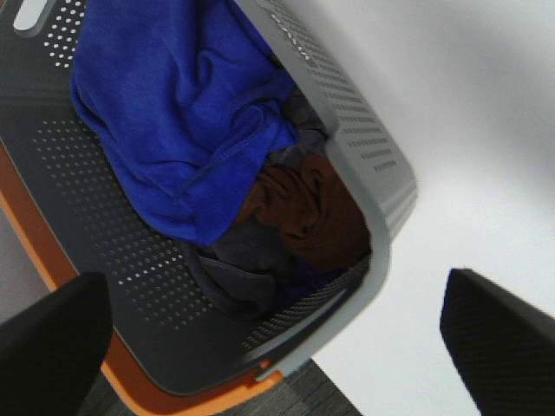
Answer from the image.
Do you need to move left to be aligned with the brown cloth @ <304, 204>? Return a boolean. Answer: False
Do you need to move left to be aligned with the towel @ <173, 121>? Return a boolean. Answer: True
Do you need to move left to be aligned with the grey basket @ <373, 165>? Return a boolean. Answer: False
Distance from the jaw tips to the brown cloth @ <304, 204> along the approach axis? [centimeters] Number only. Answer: 26.7
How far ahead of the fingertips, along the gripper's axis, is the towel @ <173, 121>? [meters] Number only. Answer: 0.311
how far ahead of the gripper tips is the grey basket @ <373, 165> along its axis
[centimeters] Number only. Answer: 17.2
